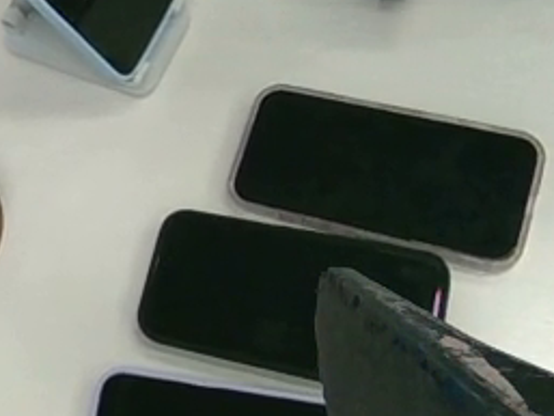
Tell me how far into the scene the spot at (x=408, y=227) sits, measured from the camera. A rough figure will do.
about 504mm

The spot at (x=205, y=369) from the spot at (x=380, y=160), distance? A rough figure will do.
about 144mm

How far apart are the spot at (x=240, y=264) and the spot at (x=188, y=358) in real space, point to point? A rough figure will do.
about 57mm

